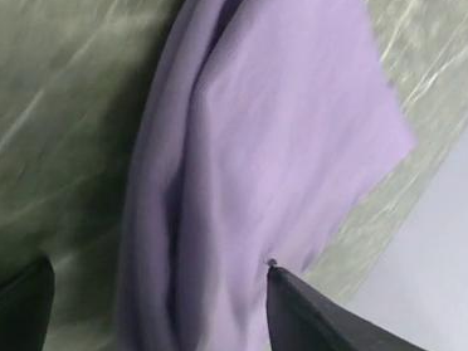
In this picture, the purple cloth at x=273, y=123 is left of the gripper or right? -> Right, as far as I can tell.
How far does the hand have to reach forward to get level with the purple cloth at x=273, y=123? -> Around 0.048m to go.
